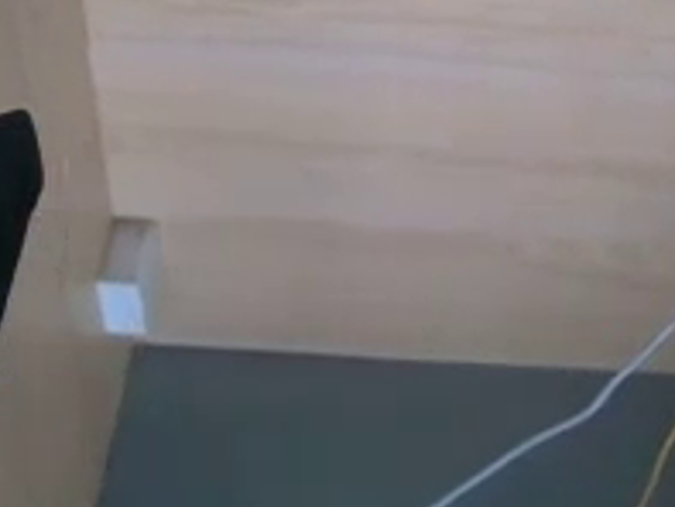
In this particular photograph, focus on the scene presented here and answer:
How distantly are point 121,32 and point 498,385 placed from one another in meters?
0.598

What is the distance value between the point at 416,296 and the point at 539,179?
215mm

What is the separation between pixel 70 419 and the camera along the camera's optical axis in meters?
1.059

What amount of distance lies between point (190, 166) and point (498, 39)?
0.323 m

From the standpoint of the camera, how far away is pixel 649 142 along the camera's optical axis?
105.5 cm

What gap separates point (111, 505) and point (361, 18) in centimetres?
58.4

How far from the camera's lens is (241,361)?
132.5 cm

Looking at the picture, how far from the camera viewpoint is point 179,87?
1.030m

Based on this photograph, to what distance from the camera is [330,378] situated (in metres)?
1.315

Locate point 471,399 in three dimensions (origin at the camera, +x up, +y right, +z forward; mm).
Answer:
(-165, 155, 1302)

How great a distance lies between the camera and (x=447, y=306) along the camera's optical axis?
1251mm

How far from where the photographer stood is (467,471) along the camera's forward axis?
1.249m

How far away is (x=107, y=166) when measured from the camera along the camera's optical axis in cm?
110.7

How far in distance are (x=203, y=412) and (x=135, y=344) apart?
11.4cm

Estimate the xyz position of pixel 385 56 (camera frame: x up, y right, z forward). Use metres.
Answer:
(0.170, 0.045, 0.992)

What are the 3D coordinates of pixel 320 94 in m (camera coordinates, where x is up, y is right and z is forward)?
(0.142, -0.012, 1.027)

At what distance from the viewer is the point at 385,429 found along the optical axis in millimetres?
1278

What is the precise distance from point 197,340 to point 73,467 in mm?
261
